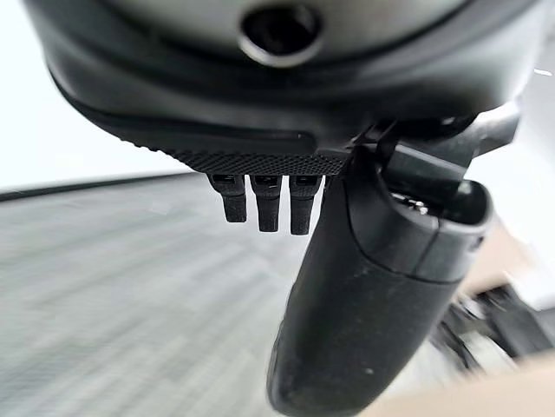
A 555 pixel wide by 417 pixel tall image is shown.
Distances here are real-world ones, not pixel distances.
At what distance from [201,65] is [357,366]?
7.4 cm

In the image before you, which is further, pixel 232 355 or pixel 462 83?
pixel 232 355

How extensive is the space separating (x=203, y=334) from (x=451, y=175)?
2.842ft

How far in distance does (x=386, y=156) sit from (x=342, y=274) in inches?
1.07

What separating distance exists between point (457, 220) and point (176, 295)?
2.821ft

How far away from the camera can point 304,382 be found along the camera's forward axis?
72mm

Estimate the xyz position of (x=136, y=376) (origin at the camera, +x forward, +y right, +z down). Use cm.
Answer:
(62.2, -36.0, 37.0)

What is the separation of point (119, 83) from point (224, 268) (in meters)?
0.984

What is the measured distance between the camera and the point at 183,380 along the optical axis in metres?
0.686

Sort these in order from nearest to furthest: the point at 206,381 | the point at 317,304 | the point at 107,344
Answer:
the point at 317,304
the point at 107,344
the point at 206,381

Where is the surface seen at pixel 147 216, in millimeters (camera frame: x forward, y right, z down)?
(868, -466, -7)

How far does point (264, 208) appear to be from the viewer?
0.550 ft

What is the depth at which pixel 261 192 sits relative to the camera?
15.0 centimetres

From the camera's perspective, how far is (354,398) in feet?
0.241

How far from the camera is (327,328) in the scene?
64 mm

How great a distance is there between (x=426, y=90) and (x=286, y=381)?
77mm

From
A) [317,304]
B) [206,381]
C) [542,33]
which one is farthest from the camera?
[206,381]

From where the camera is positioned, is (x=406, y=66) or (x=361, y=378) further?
(x=361, y=378)

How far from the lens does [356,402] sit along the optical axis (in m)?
0.074

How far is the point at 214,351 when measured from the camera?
78.9 centimetres

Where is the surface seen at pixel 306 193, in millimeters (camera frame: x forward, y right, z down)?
(135, 9, -13)

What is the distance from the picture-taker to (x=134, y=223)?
0.825 meters

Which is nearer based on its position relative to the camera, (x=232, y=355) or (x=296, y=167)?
(x=296, y=167)
